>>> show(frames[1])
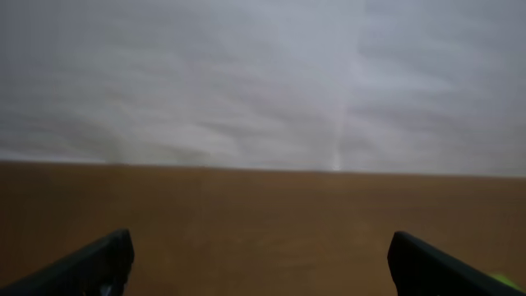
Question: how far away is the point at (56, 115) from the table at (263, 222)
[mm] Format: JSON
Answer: {"answer_mm": 525}

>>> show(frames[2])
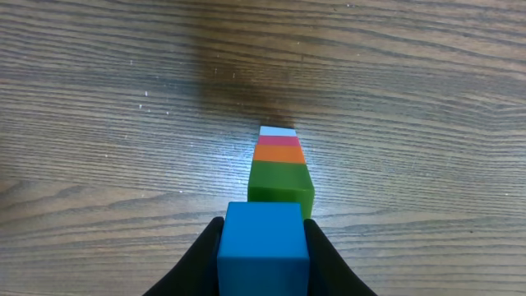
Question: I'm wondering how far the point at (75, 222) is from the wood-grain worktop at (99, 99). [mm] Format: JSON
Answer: {"answer_mm": 115}

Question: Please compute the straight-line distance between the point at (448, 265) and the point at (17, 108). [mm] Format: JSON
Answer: {"answer_mm": 376}

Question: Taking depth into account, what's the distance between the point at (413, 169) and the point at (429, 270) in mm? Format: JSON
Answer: {"answer_mm": 102}

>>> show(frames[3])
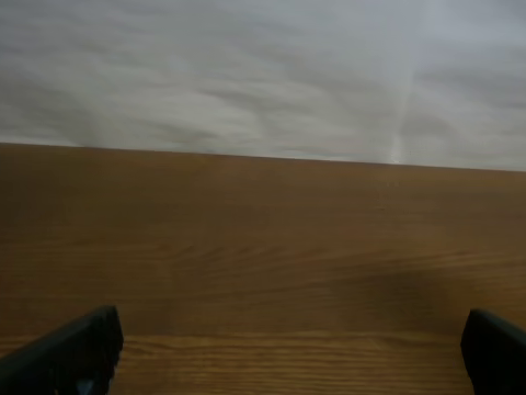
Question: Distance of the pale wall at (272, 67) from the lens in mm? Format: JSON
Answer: {"answer_mm": 578}

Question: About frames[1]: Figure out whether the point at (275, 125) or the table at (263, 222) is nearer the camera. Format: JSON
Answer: {"answer": "table at (263, 222)"}

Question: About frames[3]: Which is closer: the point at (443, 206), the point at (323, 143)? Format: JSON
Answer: {"answer": "point at (443, 206)"}

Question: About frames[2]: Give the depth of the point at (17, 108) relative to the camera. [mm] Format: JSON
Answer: {"answer_mm": 202}

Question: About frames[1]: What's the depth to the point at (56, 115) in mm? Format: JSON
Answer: {"answer_mm": 600}

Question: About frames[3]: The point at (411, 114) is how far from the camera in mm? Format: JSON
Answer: {"answer_mm": 616}

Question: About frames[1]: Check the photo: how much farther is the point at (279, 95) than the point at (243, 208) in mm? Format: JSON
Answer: {"answer_mm": 97}

